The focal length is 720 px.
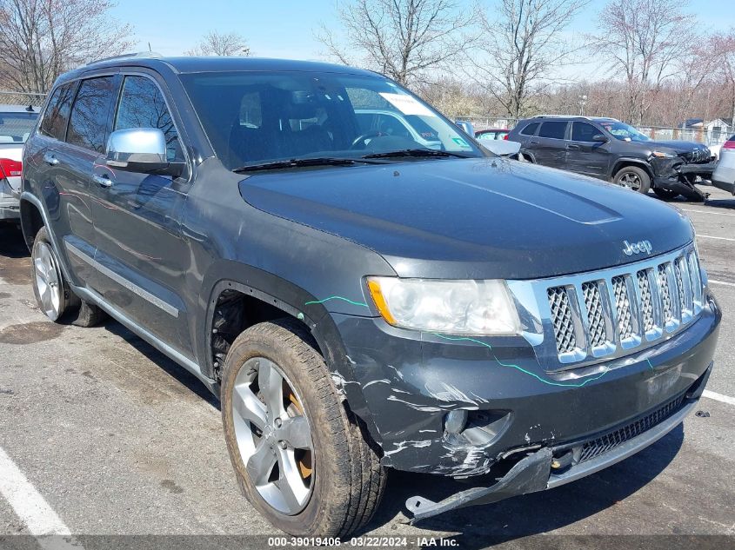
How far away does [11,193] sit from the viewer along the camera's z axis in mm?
7617

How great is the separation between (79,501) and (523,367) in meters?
2.01

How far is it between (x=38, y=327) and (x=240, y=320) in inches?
123

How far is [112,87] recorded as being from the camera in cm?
423

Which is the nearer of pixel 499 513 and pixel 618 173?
pixel 499 513

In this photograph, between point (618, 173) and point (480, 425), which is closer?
point (480, 425)

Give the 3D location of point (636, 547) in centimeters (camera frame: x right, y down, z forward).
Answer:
(104, 106, 279)

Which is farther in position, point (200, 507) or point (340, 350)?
point (200, 507)

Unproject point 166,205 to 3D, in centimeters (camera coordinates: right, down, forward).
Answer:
(-94, -32, 336)

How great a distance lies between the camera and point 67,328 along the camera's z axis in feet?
18.0

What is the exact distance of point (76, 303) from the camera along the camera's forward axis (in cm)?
532

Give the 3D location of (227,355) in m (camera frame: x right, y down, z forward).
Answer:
(-0.58, 0.33, 2.97)

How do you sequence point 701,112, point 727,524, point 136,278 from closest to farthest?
1. point 727,524
2. point 136,278
3. point 701,112

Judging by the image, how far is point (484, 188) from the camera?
302 centimetres

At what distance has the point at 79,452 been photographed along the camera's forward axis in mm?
3529

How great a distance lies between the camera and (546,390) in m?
2.28

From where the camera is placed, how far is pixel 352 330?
2338 millimetres

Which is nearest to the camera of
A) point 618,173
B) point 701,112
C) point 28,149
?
point 28,149

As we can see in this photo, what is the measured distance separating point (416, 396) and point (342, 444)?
351 mm

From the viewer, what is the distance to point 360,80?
13.9 ft

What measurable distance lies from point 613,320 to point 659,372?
11.8 inches

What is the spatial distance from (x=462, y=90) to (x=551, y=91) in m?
3.44

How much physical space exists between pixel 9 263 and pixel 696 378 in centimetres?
733
